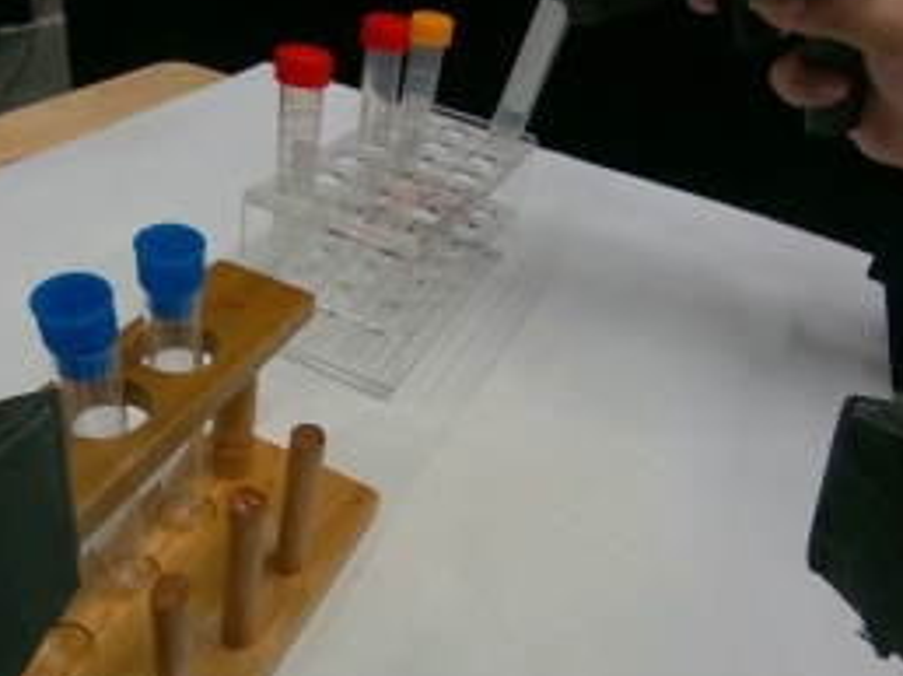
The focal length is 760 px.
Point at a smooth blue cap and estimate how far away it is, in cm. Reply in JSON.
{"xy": [166, 243], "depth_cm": 17.6}
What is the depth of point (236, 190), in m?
0.46
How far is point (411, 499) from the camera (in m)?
0.29
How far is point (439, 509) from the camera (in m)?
0.29
